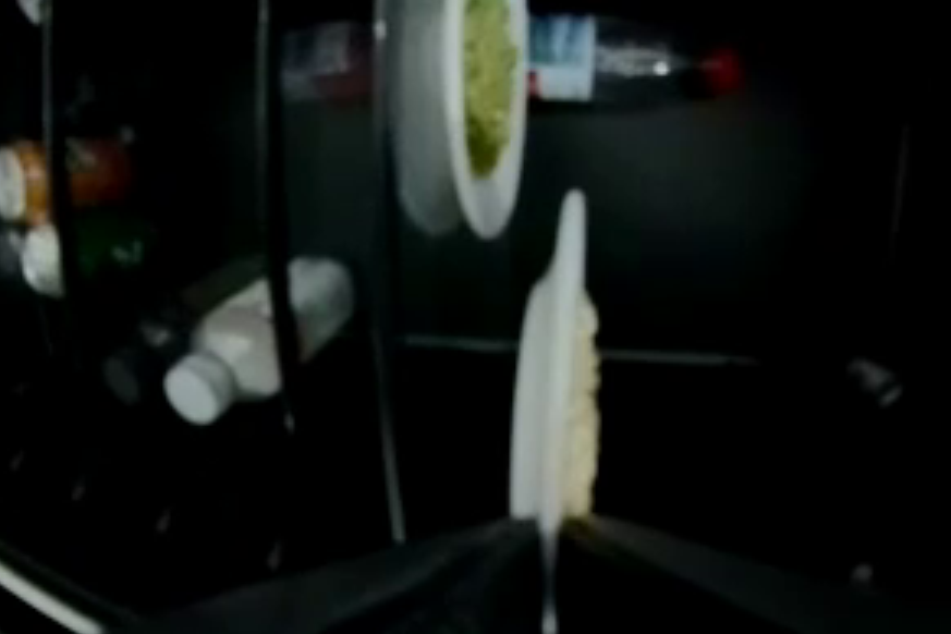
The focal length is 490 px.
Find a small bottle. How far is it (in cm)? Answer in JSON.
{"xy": [583, 60], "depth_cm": 31.9}
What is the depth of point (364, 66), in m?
0.335
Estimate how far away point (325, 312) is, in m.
0.371
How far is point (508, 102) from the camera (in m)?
0.229
